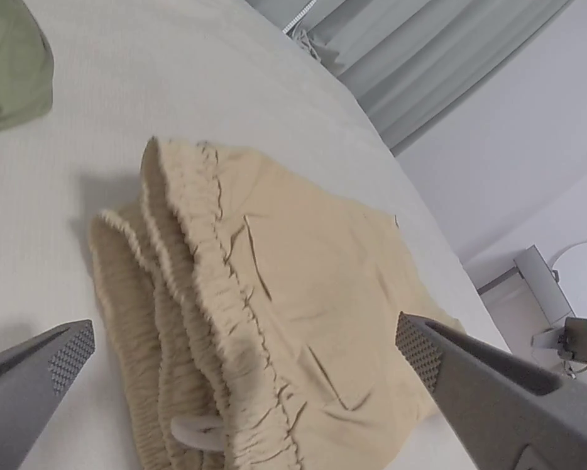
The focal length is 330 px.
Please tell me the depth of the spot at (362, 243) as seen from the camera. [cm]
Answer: 35.8 centimeters.
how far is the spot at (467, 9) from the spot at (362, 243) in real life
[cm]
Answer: Looks like 173.9 centimeters.
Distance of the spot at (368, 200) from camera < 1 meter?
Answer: yes
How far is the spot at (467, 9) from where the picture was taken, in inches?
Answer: It's 53.5 inches away.
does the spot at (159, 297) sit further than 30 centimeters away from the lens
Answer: no
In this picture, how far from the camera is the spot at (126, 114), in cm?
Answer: It's about 19.5 centimeters away.
